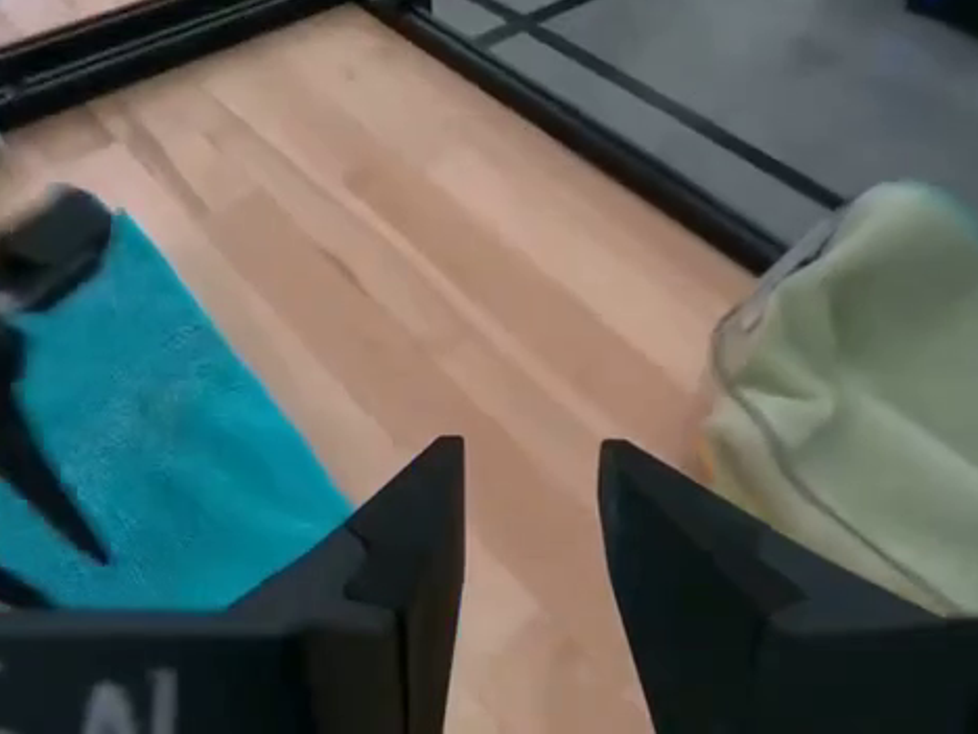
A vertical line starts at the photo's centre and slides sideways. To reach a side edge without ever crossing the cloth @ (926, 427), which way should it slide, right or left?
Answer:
left
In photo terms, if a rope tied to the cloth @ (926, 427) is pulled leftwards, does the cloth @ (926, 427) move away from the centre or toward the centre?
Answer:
toward the centre
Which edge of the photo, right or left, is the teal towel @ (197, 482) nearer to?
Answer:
left
